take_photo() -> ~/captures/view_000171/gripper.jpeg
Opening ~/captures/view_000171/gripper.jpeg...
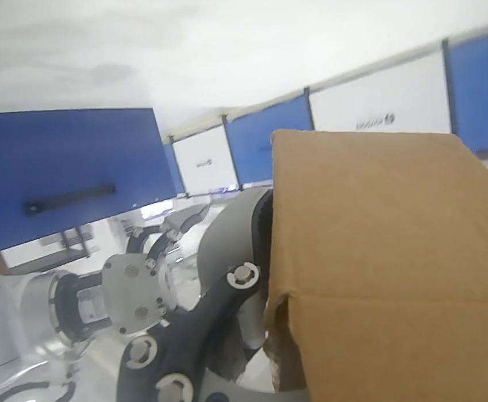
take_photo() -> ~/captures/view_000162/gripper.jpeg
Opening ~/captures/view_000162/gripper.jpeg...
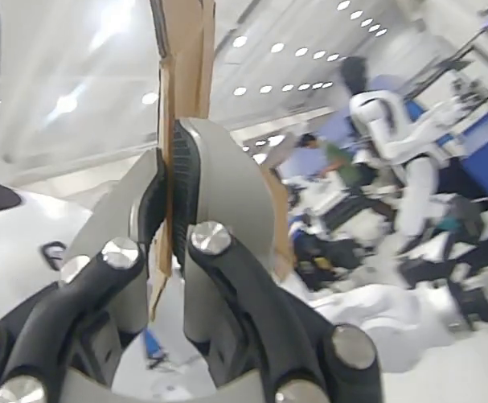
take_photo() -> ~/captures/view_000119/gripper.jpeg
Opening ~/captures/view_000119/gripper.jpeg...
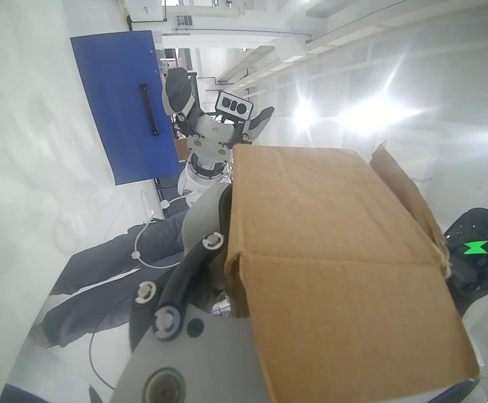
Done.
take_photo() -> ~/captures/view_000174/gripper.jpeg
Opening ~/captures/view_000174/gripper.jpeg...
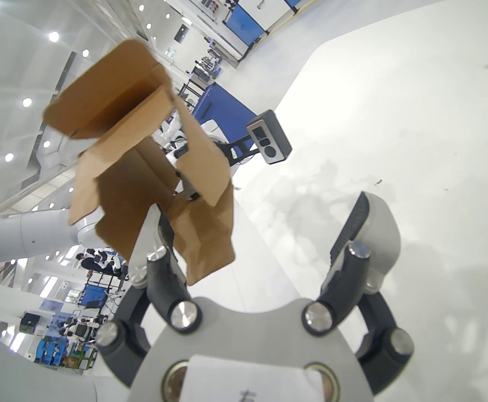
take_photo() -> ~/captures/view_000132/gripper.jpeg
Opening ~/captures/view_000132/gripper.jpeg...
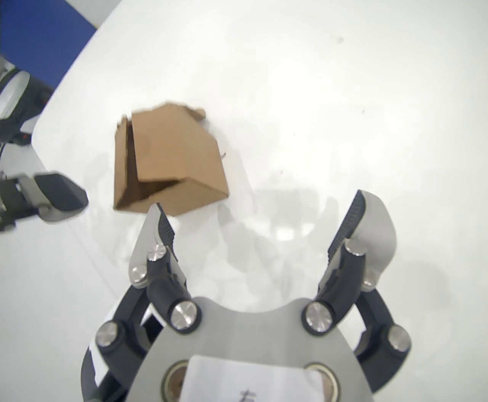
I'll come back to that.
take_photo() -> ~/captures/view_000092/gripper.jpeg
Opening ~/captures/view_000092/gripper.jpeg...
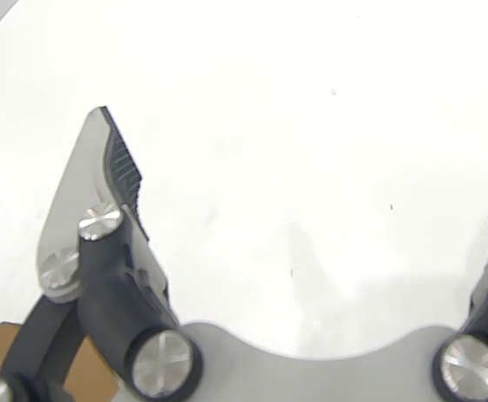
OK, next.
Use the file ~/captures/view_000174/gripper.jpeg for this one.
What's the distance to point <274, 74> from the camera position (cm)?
297.2 cm
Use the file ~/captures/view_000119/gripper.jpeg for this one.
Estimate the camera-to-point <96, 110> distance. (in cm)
45.0 cm
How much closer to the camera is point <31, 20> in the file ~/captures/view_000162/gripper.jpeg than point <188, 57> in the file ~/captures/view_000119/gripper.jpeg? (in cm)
233.1 cm
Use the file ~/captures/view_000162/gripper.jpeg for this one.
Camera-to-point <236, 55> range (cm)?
676.0 cm
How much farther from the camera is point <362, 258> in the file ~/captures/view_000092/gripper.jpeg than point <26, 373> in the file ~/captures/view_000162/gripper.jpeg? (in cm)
21.4 cm
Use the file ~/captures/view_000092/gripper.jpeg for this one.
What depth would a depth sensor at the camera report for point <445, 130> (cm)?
27.6 cm
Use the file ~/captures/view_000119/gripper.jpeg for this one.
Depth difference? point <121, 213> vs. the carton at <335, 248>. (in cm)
201.3 cm
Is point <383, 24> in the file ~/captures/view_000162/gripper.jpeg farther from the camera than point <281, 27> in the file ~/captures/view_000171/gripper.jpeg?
yes
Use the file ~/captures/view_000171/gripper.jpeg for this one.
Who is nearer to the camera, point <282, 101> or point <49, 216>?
point <49, 216>
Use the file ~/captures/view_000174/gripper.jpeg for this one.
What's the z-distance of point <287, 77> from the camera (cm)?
251.9 cm
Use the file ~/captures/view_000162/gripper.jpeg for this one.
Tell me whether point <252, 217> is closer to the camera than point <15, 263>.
yes
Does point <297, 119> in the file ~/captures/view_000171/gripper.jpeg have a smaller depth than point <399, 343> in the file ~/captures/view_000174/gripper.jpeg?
no
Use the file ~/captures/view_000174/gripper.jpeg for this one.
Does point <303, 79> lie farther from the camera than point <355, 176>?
yes
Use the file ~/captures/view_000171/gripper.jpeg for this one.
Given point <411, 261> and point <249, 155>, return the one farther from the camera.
point <249, 155>
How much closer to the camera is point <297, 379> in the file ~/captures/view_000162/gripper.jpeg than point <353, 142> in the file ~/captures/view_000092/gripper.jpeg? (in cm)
23.3 cm
